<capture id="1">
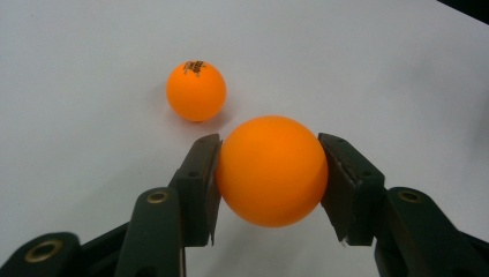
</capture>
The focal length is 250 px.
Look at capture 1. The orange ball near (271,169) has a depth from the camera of 6.9 cm.
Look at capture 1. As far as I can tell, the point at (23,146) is 15.3 cm from the camera.
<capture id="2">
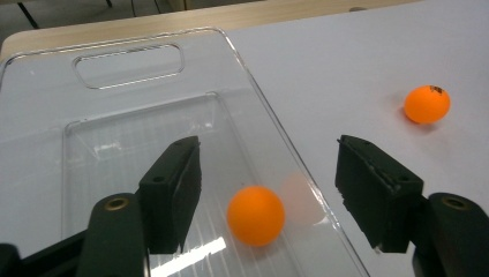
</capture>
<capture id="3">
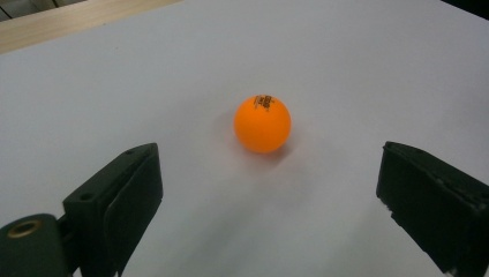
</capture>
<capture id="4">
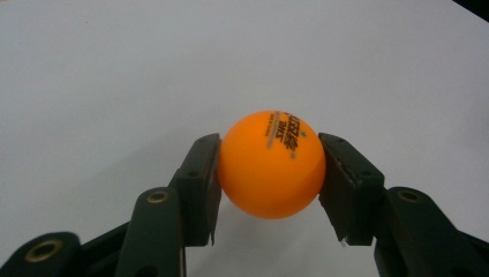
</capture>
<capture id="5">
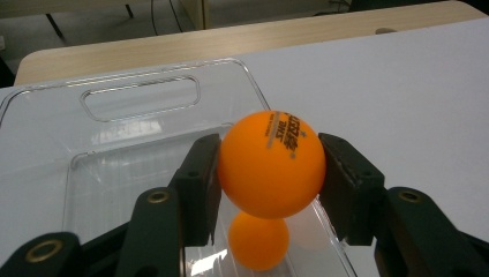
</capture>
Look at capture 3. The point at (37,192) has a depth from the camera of 15.8 cm.
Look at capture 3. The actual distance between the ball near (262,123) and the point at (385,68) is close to 17.8 cm.
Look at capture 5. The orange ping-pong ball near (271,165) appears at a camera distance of 7.1 cm.
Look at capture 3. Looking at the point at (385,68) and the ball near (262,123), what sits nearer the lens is the ball near (262,123).
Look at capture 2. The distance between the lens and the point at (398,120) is 27.7 cm.
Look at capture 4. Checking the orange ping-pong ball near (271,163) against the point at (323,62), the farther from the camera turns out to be the point at (323,62).
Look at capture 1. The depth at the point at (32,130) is 15.9 cm.
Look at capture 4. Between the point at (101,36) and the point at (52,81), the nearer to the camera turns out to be the point at (52,81).
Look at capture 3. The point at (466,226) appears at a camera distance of 5.3 cm.
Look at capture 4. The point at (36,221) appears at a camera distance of 12.6 cm.
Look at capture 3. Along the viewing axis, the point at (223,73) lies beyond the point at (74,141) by 5.3 cm.
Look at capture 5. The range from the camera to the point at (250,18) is 172.5 cm.
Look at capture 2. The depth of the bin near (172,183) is 7.0 cm.
